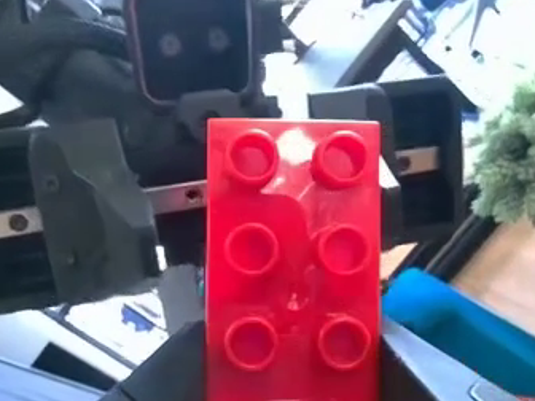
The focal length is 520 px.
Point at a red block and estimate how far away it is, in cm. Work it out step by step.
Position in the image: (292, 264)
Endpoints: (207, 295), (378, 295)
Apparent size = 378 − 207 = 171 px
Physical size ≈ 3.1 cm
Distance from the camera = focal length × physical size ÷ apparent size = 520 × 3.1 ÷ 171 = 9.4 cm
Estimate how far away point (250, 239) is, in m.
0.09
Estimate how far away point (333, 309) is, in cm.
9.4
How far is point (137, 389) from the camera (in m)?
0.07
